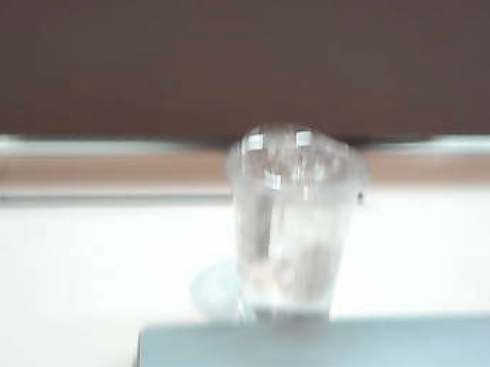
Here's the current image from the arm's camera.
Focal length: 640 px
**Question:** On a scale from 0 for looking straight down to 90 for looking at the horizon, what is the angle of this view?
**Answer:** 66 deg

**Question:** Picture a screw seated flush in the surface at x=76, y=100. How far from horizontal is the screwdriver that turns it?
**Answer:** 6 deg

